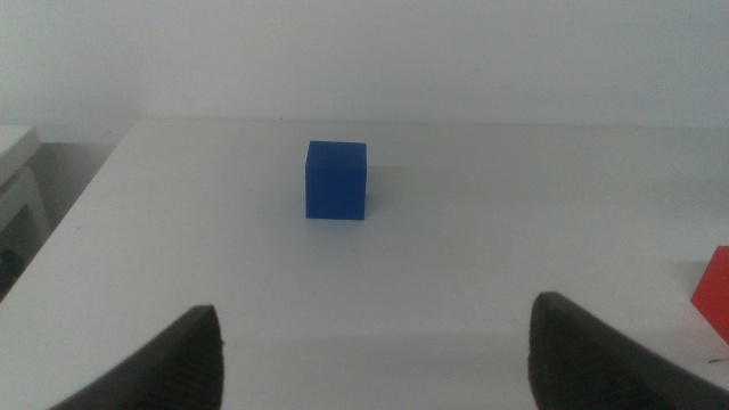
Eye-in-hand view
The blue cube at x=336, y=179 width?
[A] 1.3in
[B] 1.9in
B
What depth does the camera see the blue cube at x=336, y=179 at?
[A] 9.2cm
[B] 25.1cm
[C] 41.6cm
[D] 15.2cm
C
